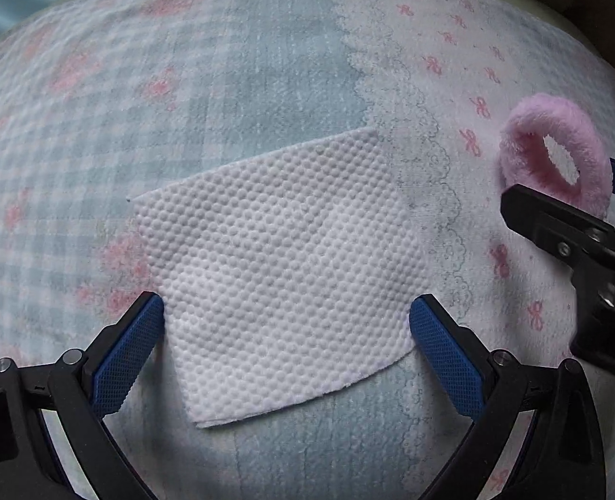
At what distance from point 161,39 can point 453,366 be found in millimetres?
223

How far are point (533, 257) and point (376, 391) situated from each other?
0.324 ft

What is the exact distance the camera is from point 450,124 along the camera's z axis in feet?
0.417

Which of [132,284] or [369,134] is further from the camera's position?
[369,134]

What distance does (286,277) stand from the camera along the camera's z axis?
0.345 feet

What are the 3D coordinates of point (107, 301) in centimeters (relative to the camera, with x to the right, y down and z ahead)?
(-8.1, 2.4, 10.0)

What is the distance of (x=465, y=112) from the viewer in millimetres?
131

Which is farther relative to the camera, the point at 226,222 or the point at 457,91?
the point at 457,91

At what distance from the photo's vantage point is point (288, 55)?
132 mm

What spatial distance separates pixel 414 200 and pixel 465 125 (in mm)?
59

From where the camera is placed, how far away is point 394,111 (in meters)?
0.127

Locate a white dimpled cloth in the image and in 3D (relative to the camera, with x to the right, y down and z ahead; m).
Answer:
(283, 264), at (-0.009, 0.005, 0.106)

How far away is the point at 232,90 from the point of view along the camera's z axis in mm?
125

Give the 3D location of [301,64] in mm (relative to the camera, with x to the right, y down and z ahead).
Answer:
(-2, -96, 131)

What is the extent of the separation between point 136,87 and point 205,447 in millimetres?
179

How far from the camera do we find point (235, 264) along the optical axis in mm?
105

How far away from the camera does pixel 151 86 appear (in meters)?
0.123
